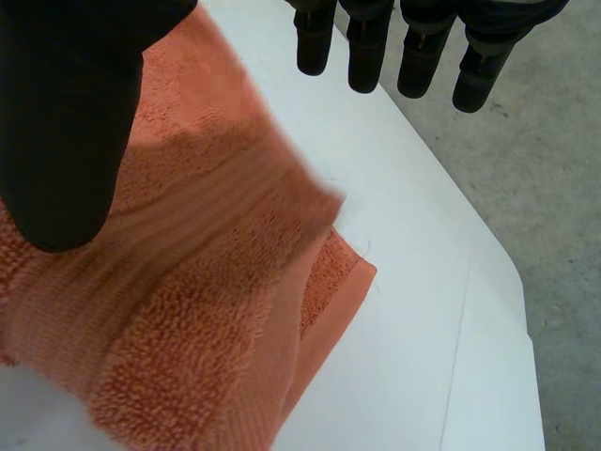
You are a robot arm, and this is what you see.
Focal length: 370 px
Query: what is distance between the point at column 584, row 416 and the point at column 385, row 325
I need it in cm.
Result: 64.0 cm
Query: Tell which is farther away: the point at column 584, row 416 or the point at column 503, row 118.
Result: The point at column 584, row 416
Query: How much distance separates the camera from the point at column 431, row 118? I need it in cm.
Result: 56.3 cm
Query: As seen in the photo, which lies farther from the camera: the point at column 385, row 325 or the point at column 599, row 353?
Result: The point at column 599, row 353
Query: What margin of depth does the point at column 434, row 412 have over the point at column 315, row 415? I need it in cm.
Result: 6.2 cm
